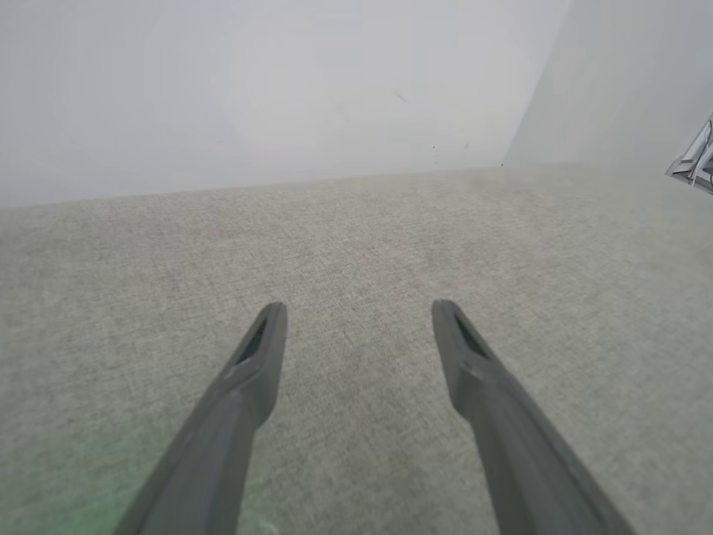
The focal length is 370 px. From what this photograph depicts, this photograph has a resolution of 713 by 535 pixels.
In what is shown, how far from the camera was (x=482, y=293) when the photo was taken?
0.531 ft

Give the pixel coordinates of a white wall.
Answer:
(184, 88)

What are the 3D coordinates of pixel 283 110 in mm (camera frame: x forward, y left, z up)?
(363, 76, 160)

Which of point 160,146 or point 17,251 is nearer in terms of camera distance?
point 17,251

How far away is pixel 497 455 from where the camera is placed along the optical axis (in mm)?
67

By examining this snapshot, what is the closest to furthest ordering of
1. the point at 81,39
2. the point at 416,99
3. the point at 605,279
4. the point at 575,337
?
the point at 575,337 → the point at 605,279 → the point at 81,39 → the point at 416,99

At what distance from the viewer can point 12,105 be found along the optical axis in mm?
256

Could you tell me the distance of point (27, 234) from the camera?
0.160 m

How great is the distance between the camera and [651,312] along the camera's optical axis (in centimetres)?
16.5

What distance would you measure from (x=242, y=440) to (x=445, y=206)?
0.187m

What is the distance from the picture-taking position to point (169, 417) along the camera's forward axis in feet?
0.345

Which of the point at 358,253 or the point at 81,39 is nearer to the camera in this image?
the point at 358,253

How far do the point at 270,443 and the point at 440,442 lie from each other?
0.162ft

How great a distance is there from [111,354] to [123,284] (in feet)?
0.115

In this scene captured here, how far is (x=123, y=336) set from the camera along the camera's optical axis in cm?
12.4

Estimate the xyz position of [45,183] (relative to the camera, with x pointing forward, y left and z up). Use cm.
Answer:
(29.8, 26.4, 7.1)

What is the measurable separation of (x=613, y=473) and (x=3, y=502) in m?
0.164

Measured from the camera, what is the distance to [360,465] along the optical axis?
101 millimetres
